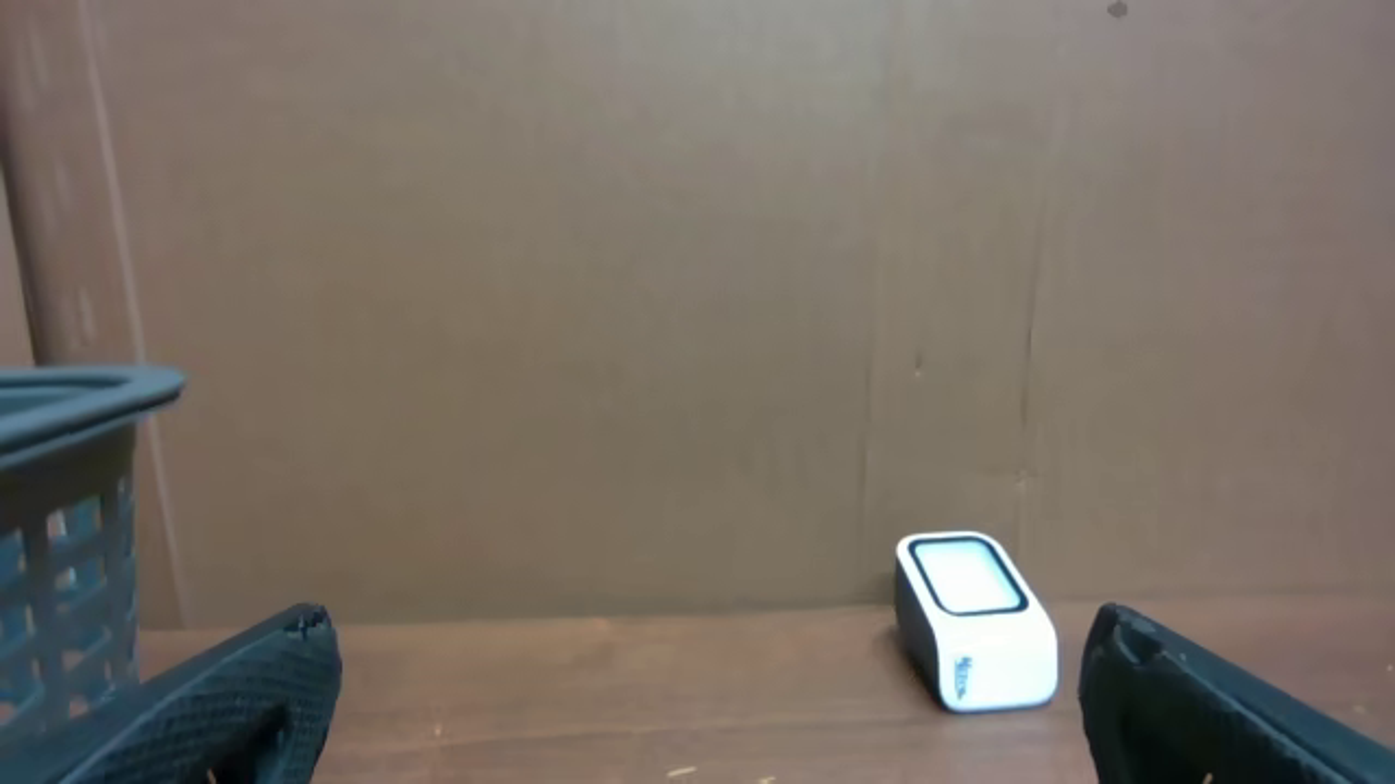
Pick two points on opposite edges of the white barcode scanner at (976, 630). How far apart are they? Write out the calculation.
Actual size ≈ 14.0 cm
Endpoints: (969, 532), (982, 710)
Apparent size = √((982 − 969)² + (710 − 532)²) = 178 px
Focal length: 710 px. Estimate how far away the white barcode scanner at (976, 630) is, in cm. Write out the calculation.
Depth = focal length × actual size ÷ apparent size = 710 × 14.0 ÷ 178 = 55.8 cm
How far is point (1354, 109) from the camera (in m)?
0.60
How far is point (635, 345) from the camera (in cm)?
62.7
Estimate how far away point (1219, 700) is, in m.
0.07
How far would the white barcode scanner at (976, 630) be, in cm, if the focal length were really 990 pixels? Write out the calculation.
Depth = focal length × actual size ÷ apparent size = 990 × 14.0 ÷ 178 = 77.9 cm
